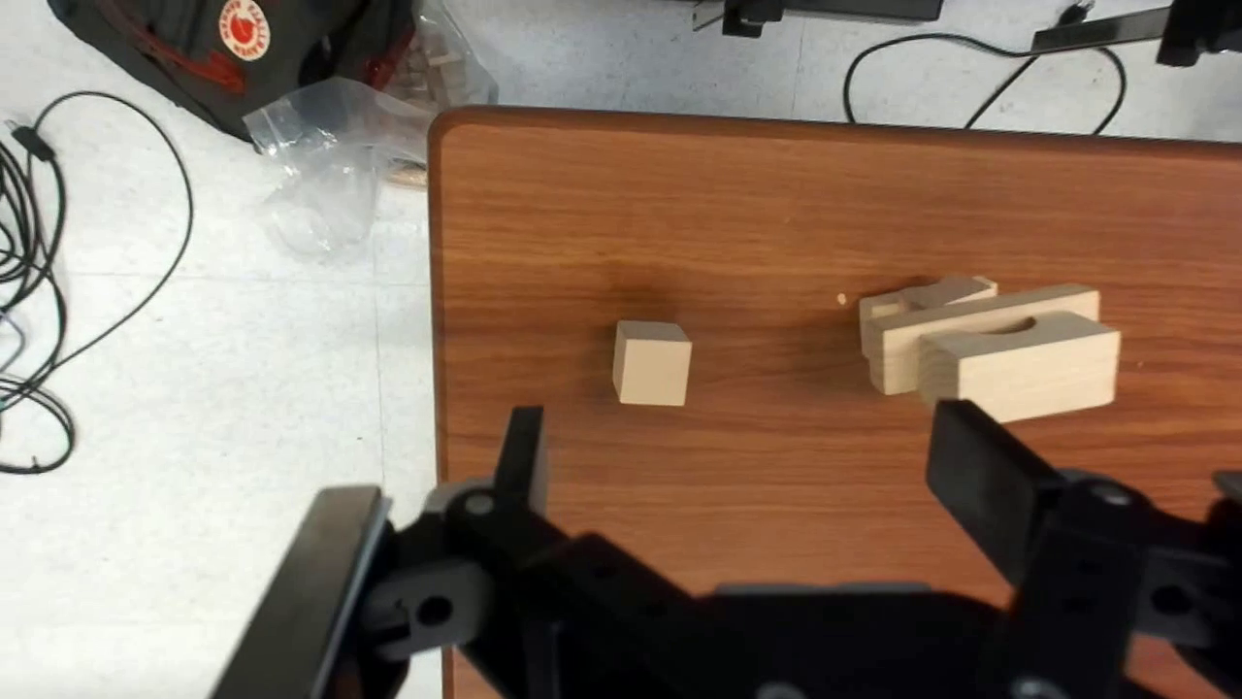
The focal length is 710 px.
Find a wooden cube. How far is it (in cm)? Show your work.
Position in the image: (653, 343)
Edges: (614, 361), (688, 365)
Apparent span = sqrt((688 - 614)^2 + (365 - 361)^2) = 74 px
Actual span: about 3.3 cm
Distance = focal length * actual span / apparent span = 710 * 3.3 / 74 = 31.7 cm
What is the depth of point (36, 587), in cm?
120.2
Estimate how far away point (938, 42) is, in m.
1.073
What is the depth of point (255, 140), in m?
0.807
